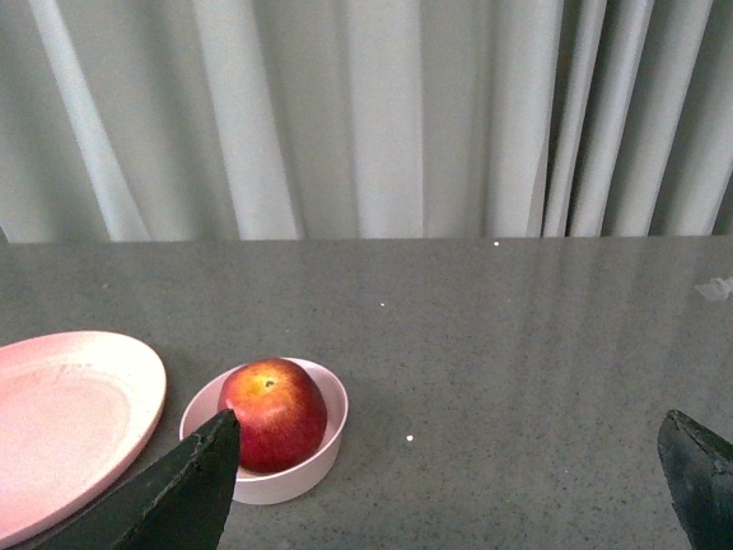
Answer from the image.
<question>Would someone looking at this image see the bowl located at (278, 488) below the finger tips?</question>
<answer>yes</answer>
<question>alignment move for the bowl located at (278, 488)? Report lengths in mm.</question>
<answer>97 left and 209 down</answer>
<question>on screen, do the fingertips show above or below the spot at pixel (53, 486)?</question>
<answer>above</answer>
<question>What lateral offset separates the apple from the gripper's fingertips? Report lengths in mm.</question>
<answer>99 left</answer>
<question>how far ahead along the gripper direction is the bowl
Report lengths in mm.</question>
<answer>163</answer>
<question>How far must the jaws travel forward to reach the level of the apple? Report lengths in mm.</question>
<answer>192</answer>
